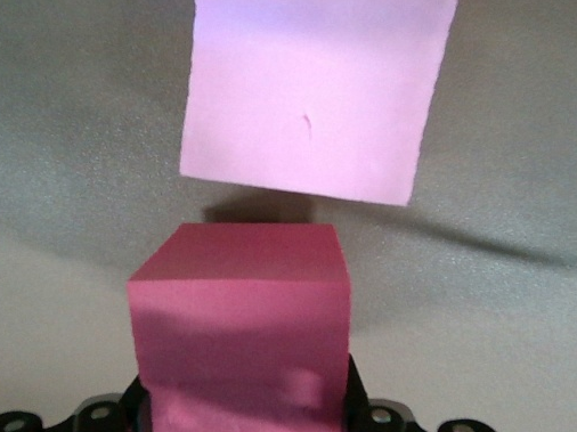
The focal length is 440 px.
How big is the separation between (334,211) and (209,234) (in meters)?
0.053

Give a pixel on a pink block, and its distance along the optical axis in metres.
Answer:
[313, 78], 0.111 metres

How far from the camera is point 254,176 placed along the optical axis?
11.8 centimetres

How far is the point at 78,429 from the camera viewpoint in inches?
4.17

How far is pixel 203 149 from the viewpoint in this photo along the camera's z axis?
11.6cm

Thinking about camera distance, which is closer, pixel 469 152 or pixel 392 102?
pixel 392 102

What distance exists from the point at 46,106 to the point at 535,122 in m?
0.189

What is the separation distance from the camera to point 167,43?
163 mm

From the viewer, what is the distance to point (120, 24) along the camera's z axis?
0.161m

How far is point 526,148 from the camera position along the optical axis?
17.2 cm

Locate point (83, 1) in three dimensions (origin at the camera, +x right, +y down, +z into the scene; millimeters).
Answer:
(-75, -78, 159)

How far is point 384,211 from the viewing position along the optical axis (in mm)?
180

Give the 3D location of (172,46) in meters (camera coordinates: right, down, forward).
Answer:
(-0.043, -0.063, 0.163)

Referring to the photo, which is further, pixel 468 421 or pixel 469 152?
pixel 469 152

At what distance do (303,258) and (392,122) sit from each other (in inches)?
1.88

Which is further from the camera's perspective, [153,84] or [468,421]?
[153,84]

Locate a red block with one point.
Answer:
(236, 341)

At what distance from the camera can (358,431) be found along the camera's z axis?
10.7cm
